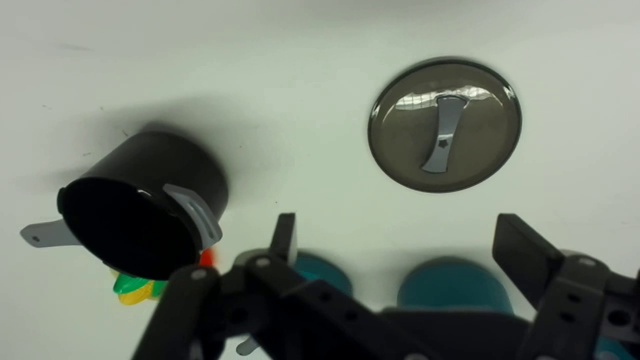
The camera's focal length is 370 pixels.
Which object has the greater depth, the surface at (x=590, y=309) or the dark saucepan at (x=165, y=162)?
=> The dark saucepan at (x=165, y=162).
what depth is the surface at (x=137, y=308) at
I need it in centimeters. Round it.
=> 50 cm.
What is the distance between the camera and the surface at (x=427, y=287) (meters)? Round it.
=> 0.34 m.
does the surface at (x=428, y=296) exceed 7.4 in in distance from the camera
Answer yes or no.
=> Yes.
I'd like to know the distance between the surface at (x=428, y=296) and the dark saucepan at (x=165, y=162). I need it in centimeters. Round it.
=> 25 cm.
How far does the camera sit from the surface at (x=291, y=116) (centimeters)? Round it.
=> 30 cm.
